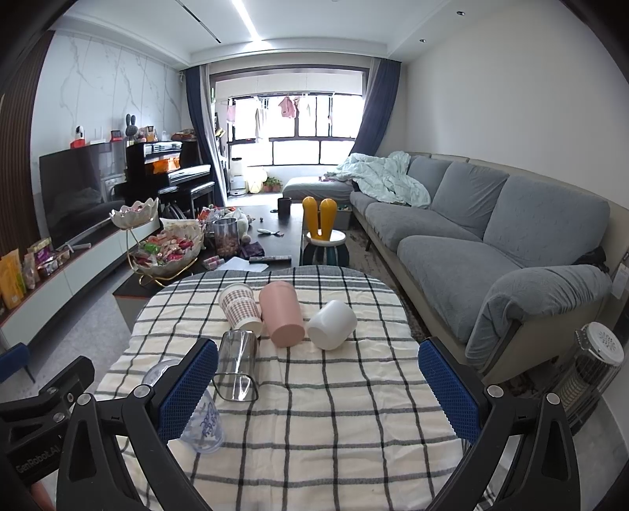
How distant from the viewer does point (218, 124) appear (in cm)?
358.9

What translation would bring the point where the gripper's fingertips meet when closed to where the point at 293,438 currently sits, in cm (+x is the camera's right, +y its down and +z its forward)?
(-3.2, 17.4, 11.9)

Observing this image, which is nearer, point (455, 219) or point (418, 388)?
point (418, 388)

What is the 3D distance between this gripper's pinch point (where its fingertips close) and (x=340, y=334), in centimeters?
25.4

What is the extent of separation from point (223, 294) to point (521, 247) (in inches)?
49.92

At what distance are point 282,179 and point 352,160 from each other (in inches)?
83.79

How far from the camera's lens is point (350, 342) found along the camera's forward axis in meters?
0.41

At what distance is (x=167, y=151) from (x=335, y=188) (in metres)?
2.10

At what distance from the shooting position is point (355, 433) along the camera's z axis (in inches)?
10.09

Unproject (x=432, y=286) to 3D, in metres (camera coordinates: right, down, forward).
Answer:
(0.430, 0.059, 0.838)

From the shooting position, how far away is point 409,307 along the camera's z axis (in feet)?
4.24

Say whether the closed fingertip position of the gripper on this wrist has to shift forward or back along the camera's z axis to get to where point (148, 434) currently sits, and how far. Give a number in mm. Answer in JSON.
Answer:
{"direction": "back", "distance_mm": 88}

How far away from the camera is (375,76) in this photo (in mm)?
2485

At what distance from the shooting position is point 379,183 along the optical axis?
2134mm

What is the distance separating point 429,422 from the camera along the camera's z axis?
25.8cm

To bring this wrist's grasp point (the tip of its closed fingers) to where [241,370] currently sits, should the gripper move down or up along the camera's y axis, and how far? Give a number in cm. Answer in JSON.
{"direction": "down", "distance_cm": 8.8}

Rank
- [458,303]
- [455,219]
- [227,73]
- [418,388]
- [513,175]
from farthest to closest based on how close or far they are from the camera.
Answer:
[227,73]
[455,219]
[513,175]
[458,303]
[418,388]

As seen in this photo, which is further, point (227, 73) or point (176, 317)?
point (227, 73)

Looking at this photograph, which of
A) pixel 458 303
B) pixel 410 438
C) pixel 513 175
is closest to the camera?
pixel 410 438

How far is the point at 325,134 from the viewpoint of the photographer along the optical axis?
4175mm

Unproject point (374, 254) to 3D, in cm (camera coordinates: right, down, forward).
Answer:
(45.2, -12.6, 192.2)

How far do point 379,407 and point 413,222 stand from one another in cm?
125.3

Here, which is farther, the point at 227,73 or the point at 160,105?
the point at 227,73

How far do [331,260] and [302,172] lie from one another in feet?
11.61

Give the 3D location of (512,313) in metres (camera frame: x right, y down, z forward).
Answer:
(0.443, 0.099, 0.414)

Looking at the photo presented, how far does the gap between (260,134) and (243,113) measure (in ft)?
1.83

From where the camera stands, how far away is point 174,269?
2.227 ft
